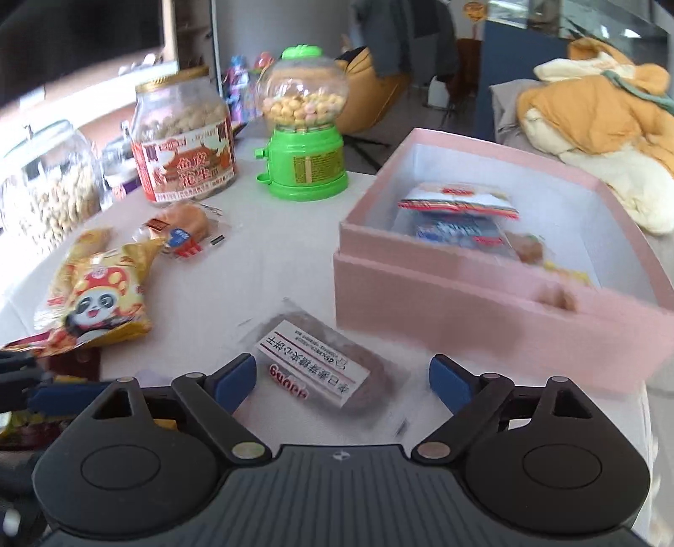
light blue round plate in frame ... no
